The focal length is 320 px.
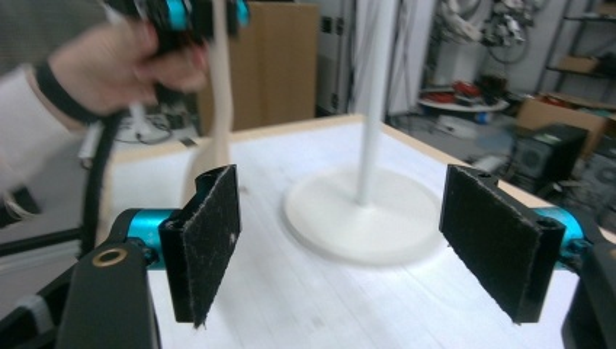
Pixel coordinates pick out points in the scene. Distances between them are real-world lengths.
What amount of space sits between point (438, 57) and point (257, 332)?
3.179 m

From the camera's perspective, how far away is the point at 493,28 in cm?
261.3

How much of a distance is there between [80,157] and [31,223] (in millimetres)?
663

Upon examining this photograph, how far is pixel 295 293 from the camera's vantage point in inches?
11.63

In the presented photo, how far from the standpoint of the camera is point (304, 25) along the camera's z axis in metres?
1.776

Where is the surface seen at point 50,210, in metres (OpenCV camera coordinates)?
(-1.212, 0.170, 1.473)

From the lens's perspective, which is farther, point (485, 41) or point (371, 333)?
point (485, 41)

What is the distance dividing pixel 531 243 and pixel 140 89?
0.285 m

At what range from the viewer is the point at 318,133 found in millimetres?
653

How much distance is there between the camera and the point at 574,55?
2532mm

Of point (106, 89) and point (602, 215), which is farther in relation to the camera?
point (602, 215)

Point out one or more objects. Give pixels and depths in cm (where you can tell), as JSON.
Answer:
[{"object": "white hook stand", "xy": [363, 218], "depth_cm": 38.0}, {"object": "spatula", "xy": [217, 115]}]

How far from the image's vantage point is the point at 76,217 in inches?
56.06

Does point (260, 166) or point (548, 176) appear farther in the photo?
point (548, 176)

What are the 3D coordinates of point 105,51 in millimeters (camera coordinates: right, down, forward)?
(-153, -93, 237)

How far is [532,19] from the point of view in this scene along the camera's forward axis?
103.70 inches

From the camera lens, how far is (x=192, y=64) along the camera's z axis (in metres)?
0.245

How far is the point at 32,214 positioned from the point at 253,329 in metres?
1.657
